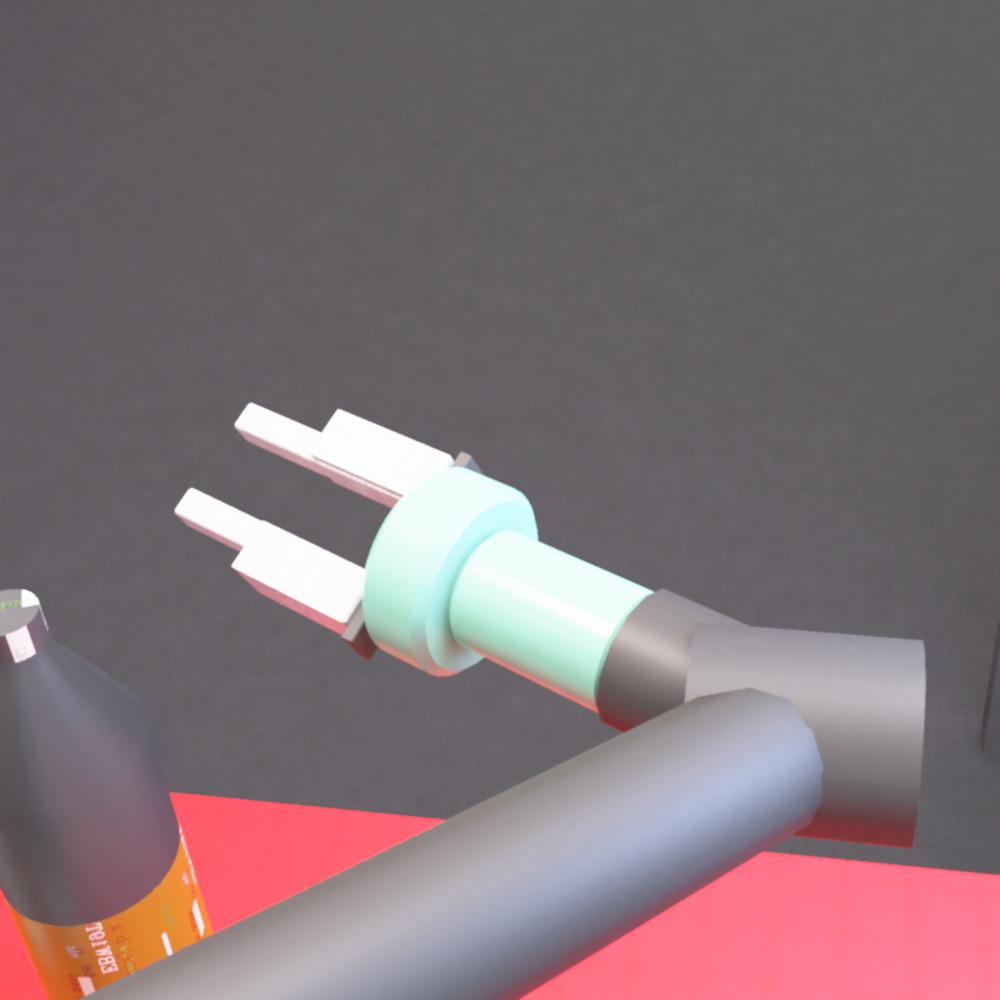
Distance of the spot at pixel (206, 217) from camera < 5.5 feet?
No.
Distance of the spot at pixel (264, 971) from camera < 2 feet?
Yes.
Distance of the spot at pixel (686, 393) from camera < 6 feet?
No.
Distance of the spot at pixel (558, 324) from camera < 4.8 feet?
No.
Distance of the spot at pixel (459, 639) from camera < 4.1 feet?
Yes.
